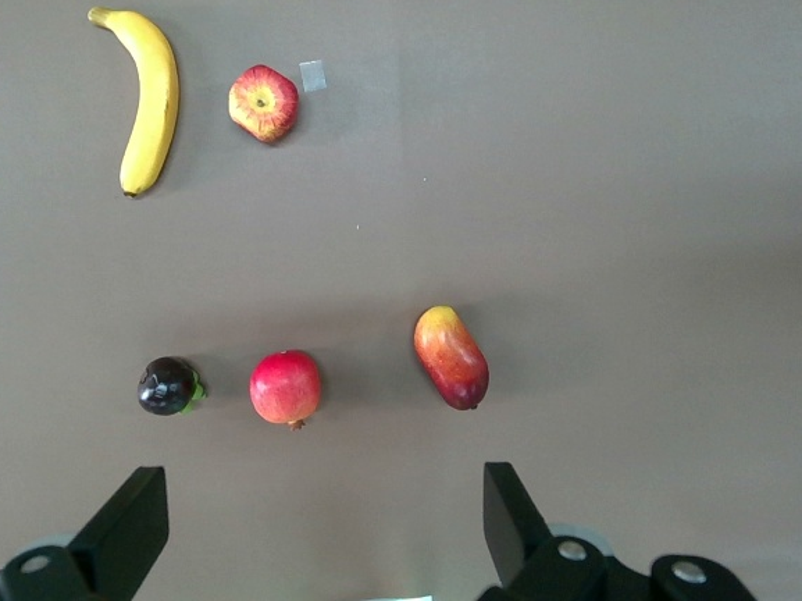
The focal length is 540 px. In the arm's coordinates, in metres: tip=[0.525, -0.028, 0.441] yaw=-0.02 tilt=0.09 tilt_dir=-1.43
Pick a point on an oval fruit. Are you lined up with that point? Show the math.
Oval fruit: pixel (285, 381)
Going straight down, the gripper lands at: (347, 257)
Error right in the picture ≈ -0.068 m
Error up in the picture ≈ -0.119 m
Picture right, in the arm's axes = (cos(yaw), sin(yaw)) = (cos(-0.02), sin(-0.02)) = (1.000, -0.020)
Picture up, in the arm's axes = (-sin(yaw), cos(yaw)) = (0.020, 1.000)
Move = error right × picture right + error up × picture up = -0.068 × (1.000, -0.020) + (-0.119) × (0.020, 1.000) = (-0.070, -0.118) m
New position = tip + move = (0.525, -0.028) + (-0.070, -0.118) = (0.455, -0.146) m
Length of the move = √((-0.070)² + (-0.118)²) = 0.137 m
Lined up (within 0.02 m)? 0.137 ≥ 0.02, so no
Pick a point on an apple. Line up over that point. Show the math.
Apple: pixel (264, 99)
Going straight down, the gripper lands at: (347, 257)
Error right in the picture ≈ -0.076 m
Error up in the picture ≈ 0.165 m
Picture right, in the arm's axes = (cos(yaw), sin(yaw)) = (cos(-0.02), sin(-0.02)) = (1.000, -0.020)
Picture up, in the arm's axes = (-sin(yaw), cos(yaw)) = (0.020, 1.000)
Move = error right × picture right + error up × picture up = -0.076 × (1.000, -0.020) + 0.165 × (0.020, 1.000) = (-0.073, 0.167) m
New position = tip + move = (0.525, -0.028) + (-0.073, 0.167) = (0.452, 0.139) m
Length of the move = √((-0.073)² + 0.167²) = 0.182 m
Lined up to begin with (within 0.02 m)? 0.182 ≥ 0.02, so no
